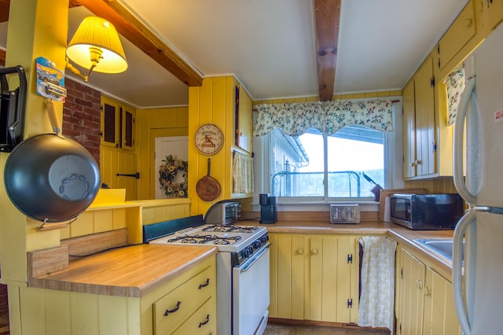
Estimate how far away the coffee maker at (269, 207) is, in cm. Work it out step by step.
Endpoints: (267, 193), (268, 224)
Physical size ≈ 31.2 cm
Size in pixels = √((268 - 267)² + (224 - 193)²) = 31 px
Focal length ≈ 280 px
Distance = focal length · physical size / size in pixels = 280 · 31.2 / 31 = 281.8 cm
